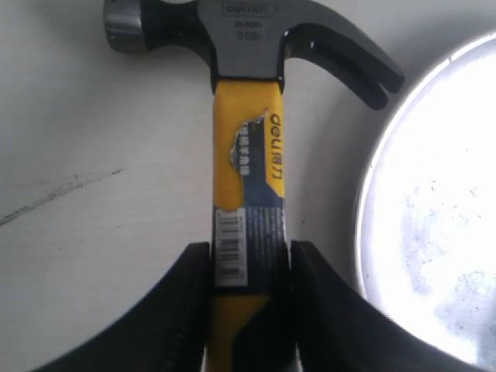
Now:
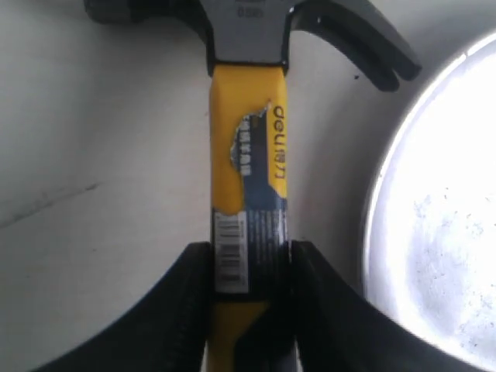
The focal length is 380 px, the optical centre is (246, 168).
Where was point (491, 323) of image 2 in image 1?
[476, 308]
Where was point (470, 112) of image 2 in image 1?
[455, 112]
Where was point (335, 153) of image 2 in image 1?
[331, 147]
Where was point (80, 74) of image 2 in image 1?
[106, 74]
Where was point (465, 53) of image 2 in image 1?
[449, 58]
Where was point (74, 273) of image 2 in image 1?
[98, 249]
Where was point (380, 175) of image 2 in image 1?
[371, 167]
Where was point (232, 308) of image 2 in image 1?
moved
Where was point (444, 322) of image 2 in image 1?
[431, 304]
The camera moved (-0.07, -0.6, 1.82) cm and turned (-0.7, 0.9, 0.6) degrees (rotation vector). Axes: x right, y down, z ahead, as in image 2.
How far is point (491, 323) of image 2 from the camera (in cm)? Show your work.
In image 1: (476, 308)
Lens distortion: small
With the camera's turn undone = (476, 308) rotated by (0.7, -0.9, -0.6) degrees = (468, 299)
Disparity in y = 299 − 323 = -24 px
Pixels from centre = 299 − 168 = 131 px
Depth = (focal length × move down − pixels from centre × move ahead) ÷ disparity = (380 × (-0.6) − 131 × 1.82) ÷ (-24) = (-228 − 238.42) ÷ (-24) = -466.42 ÷ (-24) = 19.4 cm
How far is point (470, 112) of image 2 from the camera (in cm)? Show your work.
In image 1: (455, 112)
Lens distortion: small
With the camera's turn undone = (455, 112) rotated by (0.7, -0.9, -0.6) degrees = (447, 106)
Disparity in x = 447 − 470 = -23 px
Pixels from centre = 447 − 246 = 201 px
Depth = (focal length × move right − pixels from centre × move ahead) ÷ disparity = (380 × (-0.07) − 201 × 1.82) ÷ (-23) = (-26.6 − 365.82) ÷ (-23) = -392.42 ÷ (-23) = 17.1 cm
